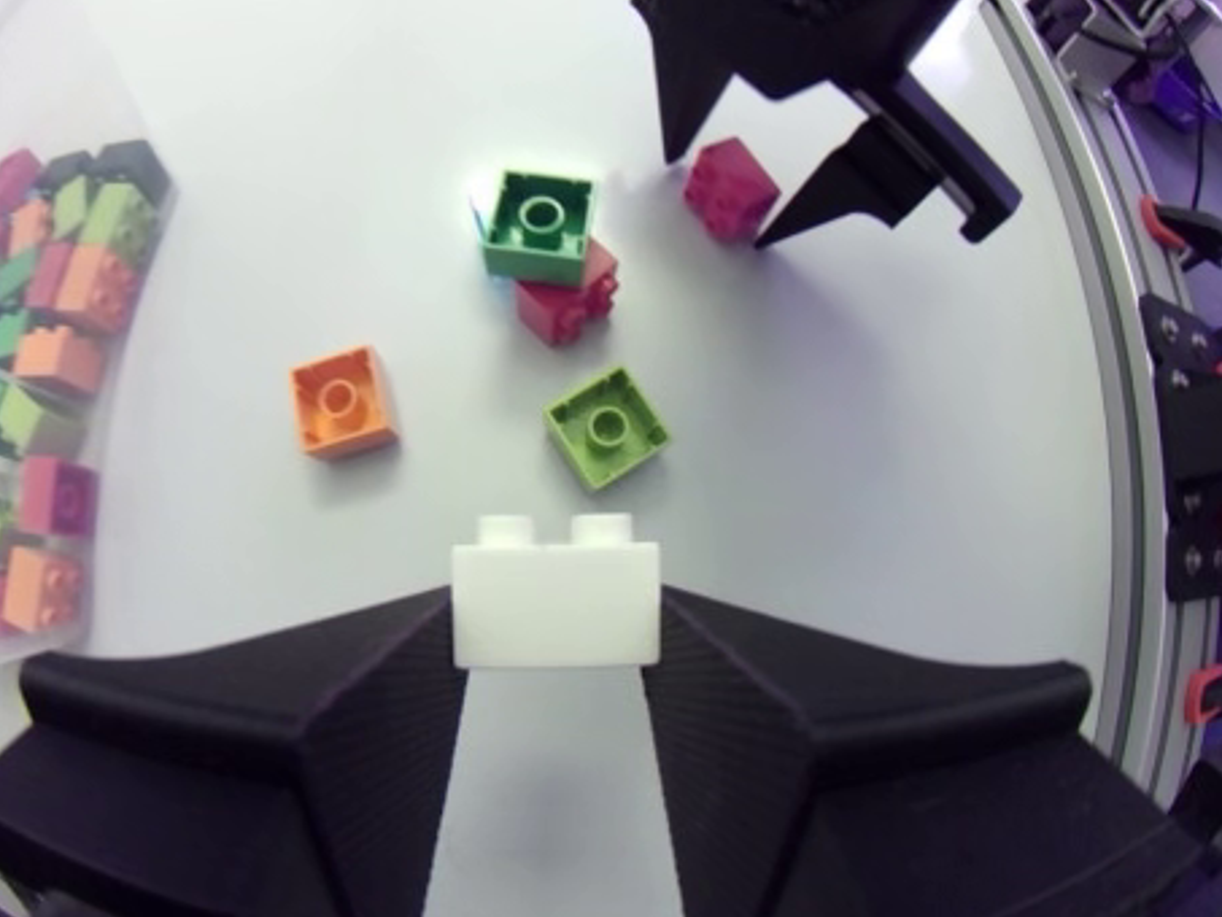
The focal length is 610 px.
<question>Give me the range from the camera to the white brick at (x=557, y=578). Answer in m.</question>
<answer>0.095 meters.</answer>
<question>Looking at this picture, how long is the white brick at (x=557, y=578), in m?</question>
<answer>0.033 meters.</answer>
